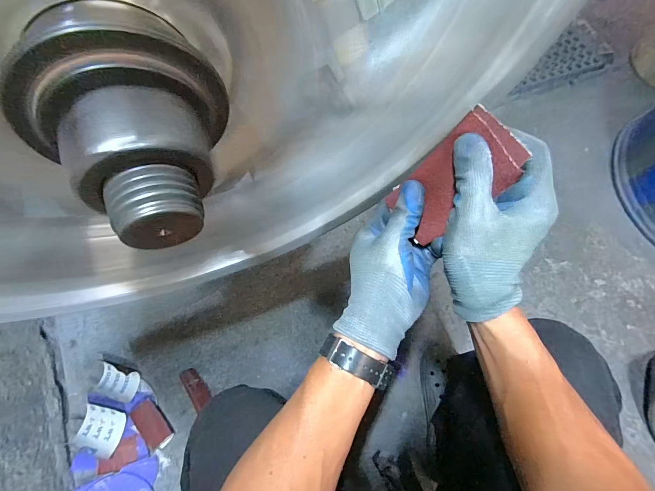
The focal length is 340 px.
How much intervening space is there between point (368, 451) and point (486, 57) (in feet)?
2.381

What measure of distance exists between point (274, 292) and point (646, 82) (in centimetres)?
121.9

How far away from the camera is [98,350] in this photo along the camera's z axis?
0.773 m

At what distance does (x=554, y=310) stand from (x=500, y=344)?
25.54 inches

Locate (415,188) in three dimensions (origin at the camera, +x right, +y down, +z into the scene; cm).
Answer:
(8.4, -5.4, 32.1)

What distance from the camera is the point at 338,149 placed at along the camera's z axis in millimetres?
379

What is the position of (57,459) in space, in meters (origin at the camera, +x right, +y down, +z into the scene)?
(-0.519, 0.411, 0.645)

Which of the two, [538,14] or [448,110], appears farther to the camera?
[448,110]

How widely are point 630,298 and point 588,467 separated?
74.9 cm

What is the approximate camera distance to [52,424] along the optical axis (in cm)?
66.4

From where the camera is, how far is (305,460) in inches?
10.69

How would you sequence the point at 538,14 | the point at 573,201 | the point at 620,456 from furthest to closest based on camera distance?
the point at 573,201 > the point at 620,456 > the point at 538,14

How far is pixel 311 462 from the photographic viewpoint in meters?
0.273

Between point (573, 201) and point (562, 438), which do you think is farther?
point (573, 201)

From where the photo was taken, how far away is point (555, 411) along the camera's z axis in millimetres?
274

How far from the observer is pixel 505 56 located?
244mm

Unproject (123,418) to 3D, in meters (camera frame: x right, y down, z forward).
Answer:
(-0.430, 0.367, 0.711)

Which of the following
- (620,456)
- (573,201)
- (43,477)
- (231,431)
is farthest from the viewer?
(573,201)

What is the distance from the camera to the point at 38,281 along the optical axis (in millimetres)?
287

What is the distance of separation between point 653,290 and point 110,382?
126.6 centimetres

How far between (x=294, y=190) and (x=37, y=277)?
0.254 meters

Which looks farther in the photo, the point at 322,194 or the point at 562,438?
the point at 322,194

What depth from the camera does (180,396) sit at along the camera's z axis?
2.397 feet
